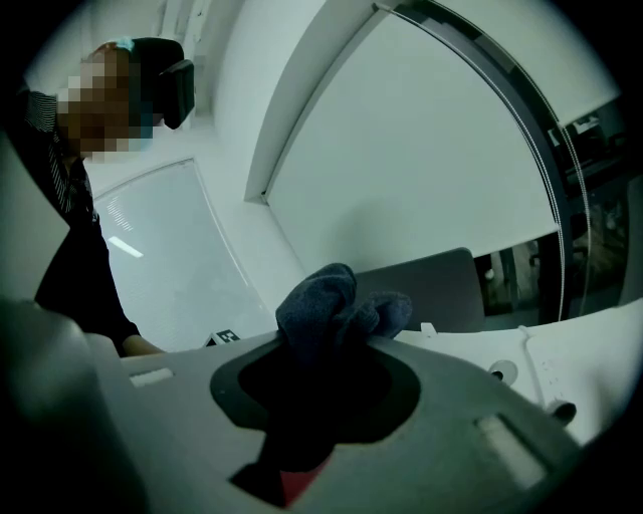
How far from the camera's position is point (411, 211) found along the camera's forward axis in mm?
443

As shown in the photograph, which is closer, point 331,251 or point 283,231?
point 331,251

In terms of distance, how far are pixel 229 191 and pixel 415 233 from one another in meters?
1.26

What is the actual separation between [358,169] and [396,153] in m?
0.15

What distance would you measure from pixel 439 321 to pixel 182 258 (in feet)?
4.45

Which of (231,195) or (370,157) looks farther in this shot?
(231,195)

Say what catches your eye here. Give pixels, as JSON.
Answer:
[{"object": "cloth", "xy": [337, 307]}]

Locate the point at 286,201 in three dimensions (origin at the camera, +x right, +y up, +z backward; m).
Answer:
(-0.215, 0.337, -0.921)

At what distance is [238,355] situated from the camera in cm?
6.1

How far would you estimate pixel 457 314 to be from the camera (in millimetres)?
283

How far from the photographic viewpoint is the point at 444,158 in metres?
0.31

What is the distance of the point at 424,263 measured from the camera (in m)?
0.31

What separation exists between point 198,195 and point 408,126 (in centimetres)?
134.4

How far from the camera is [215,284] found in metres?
0.89

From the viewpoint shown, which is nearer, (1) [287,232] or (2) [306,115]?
(2) [306,115]

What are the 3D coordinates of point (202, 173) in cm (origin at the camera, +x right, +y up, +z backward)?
(-96.4, 66.3, -96.8)

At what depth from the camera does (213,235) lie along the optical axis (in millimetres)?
945

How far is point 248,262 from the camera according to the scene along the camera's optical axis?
1008 millimetres
